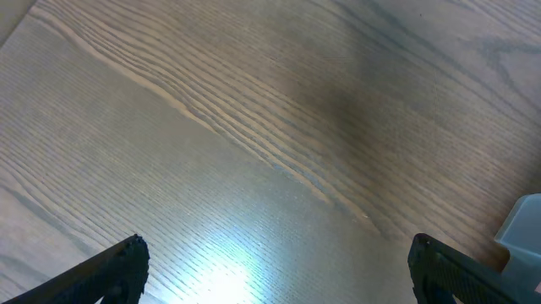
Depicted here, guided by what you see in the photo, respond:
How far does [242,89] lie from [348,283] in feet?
0.810

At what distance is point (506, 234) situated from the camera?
0.947 ft

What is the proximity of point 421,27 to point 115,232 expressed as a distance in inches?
16.98

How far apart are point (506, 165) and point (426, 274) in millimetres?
311

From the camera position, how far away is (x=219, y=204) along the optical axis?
1.013ft

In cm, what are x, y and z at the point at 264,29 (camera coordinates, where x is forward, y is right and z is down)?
(33.3, -1.0, -15.0)

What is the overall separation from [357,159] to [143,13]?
1.042ft

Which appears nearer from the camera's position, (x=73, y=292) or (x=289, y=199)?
(x=73, y=292)

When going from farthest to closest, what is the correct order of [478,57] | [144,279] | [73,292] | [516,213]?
1. [478,57]
2. [516,213]
3. [144,279]
4. [73,292]

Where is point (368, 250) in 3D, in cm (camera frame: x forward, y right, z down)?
(29.7, 10.4, 10.6)

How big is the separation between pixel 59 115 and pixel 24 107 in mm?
47

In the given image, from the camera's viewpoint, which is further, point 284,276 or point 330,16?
point 330,16

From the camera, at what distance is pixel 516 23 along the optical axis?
32.2 centimetres

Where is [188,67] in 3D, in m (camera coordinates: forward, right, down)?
(0.330, -0.102, -0.103)

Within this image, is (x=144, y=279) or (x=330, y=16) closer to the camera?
(x=144, y=279)

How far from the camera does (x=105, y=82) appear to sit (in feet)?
1.090

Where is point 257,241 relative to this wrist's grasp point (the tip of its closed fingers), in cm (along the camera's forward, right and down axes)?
(20.7, -1.6, 6.5)

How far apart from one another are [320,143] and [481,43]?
0.226 meters

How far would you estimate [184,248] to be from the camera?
11.99 inches

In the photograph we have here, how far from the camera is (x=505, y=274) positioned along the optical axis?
0.941 ft

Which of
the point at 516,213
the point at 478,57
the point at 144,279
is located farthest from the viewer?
the point at 478,57

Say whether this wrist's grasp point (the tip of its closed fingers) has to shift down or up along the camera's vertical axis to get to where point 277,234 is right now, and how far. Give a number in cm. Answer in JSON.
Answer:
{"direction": "down", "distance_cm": 5.6}

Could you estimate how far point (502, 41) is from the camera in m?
0.320

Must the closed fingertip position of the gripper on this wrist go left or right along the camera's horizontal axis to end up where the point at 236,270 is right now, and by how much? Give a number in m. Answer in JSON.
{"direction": "left", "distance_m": 0.039}

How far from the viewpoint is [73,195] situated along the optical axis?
0.317 meters

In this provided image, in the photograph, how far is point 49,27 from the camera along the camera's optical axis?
34.4 centimetres

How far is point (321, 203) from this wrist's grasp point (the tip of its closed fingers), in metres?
0.218
